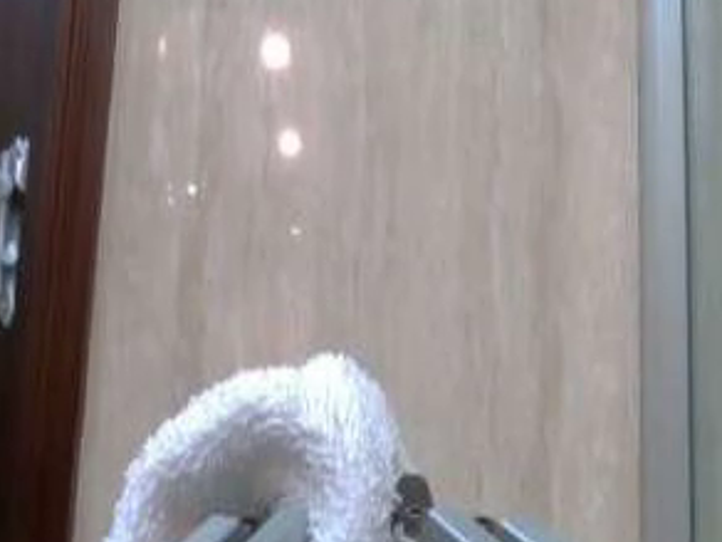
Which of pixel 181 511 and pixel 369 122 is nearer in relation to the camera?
pixel 181 511

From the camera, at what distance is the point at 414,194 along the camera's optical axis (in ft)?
2.58

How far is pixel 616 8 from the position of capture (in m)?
0.83

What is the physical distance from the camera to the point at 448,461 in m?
0.76

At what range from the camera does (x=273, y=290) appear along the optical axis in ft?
2.50

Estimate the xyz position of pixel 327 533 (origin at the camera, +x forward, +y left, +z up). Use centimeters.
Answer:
(17.7, 0.8, -4.3)

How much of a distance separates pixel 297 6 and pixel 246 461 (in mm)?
658

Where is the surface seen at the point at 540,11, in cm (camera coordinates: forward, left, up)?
(82.2, -18.2, 20.0)

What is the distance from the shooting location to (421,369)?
765 millimetres

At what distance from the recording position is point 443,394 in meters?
0.76

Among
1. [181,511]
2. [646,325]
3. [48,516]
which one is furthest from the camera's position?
[646,325]

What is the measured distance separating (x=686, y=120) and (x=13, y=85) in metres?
0.71

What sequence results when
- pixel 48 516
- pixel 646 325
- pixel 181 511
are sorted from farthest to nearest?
1. pixel 646 325
2. pixel 48 516
3. pixel 181 511

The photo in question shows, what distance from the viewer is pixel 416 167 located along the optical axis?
2.594ft

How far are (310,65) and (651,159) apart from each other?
0.34m

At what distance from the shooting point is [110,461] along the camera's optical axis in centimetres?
73.3

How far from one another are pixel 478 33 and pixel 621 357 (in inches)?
10.94

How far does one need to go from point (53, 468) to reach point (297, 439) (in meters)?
0.58

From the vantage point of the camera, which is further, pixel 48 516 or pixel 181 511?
pixel 48 516

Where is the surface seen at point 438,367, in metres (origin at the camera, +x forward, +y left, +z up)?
(0.767, -0.073, -0.068)

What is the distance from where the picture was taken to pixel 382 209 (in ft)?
2.57

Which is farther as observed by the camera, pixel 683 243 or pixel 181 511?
pixel 683 243

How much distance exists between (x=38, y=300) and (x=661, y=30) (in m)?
0.64
